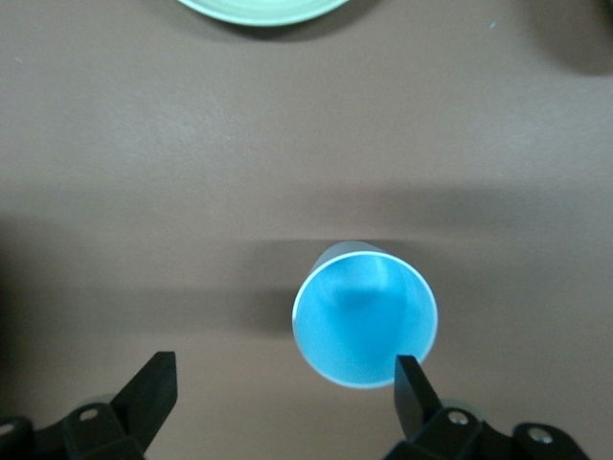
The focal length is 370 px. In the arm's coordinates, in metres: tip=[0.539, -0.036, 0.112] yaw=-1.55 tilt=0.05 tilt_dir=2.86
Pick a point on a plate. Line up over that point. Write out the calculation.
Plate: pixel (241, 14)
Where the gripper would land: (292, 334)
Gap right in the picture ≈ -0.030 m
Gap up in the picture ≈ 0.189 m
Picture right, in the arm's axes = (cos(yaw), sin(yaw)) = (cos(-1.55), sin(-1.55)) = (0.021, -1.000)
Picture up, in the arm's axes = (-sin(yaw), cos(yaw)) = (1.000, 0.021)
Move = gap right · picture right + gap up · picture up = -0.030 · (0.021, -1.000) + 0.189 · (1.000, 0.021) = (0.188, 0.034) m
Goal = tip + move = (0.539, -0.036) + (0.188, 0.034) = (0.727, -0.002) m
Distance to move = √(0.188² + 0.034²) = 0.191 m
Lined up before the move (within 0.02 m)? 0.191 ≥ 0.02, so no
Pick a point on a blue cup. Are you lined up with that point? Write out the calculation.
Blue cup: pixel (365, 307)
Where the gripper would land: (292, 334)
Gap right in the picture ≈ 0.050 m
Gap up in the picture ≈ -0.009 m (measured in the arm's xy plane; from this camera angle, the point appears above the landing spot)
Picture right, in the arm's axes = (cos(yaw), sin(yaw)) = (cos(-1.55), sin(-1.55)) = (0.021, -1.000)
Picture up, in the arm's axes = (-sin(yaw), cos(yaw)) = (1.000, 0.021)
Move = gap right · picture right + gap up · picture up = 0.050 · (0.021, -1.000) + (-0.009) · (1.000, 0.021) = (-0.008, -0.050) m
Goal = tip + move = (0.539, -0.036) + (-0.008, -0.050) = (0.531, -0.086) m
Distance to move = √((-0.008)² + (-0.050)²) = 0.051 m
Lined up (within 0.02 m)? 0.051 ≥ 0.02, so no
